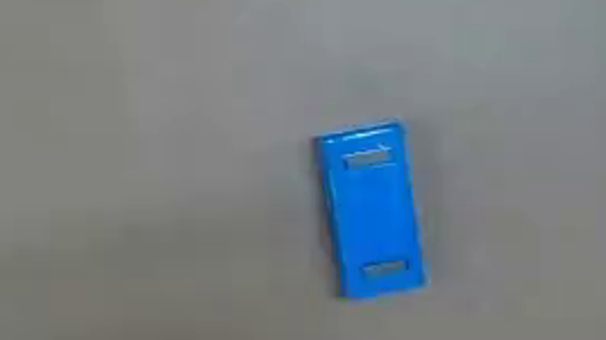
(1) Estimate depth: the eraser. (Unit: cm) Format: JSON
Solution: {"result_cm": 56.4}
(2) Let's figure out how wide the eraser is. (Unit: cm) Format: JSON
Solution: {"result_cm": 5.8}
(3) What is the longest measurement of the eraser, in cm? Format: JSON
Solution: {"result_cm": 11.0}
